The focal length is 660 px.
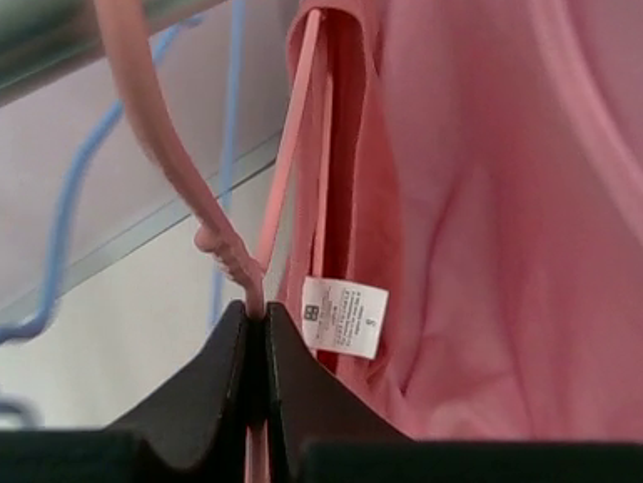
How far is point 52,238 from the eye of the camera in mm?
522

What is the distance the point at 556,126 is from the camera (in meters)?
0.275

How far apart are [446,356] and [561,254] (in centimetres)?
18.6

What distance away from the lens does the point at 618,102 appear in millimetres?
236

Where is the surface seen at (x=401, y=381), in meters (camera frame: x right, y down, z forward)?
(0.060, 0.106, 0.503)

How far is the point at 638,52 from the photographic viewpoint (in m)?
0.216

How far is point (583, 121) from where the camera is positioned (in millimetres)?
253

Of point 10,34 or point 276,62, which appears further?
point 276,62

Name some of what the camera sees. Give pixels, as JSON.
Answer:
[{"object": "blue hanger", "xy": [40, 316]}, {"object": "pink hanger", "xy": [144, 84]}]

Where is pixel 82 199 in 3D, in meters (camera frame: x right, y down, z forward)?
(-0.200, -0.035, 0.532)

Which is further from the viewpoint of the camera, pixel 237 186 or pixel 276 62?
pixel 237 186

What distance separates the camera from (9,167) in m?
0.450

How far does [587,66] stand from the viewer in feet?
0.802

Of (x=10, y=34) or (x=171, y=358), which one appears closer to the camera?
(x=10, y=34)

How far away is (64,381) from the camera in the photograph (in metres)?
0.562

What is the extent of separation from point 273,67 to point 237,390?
48.1 cm

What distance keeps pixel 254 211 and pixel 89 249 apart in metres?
0.158

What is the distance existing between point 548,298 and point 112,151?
1.105 feet
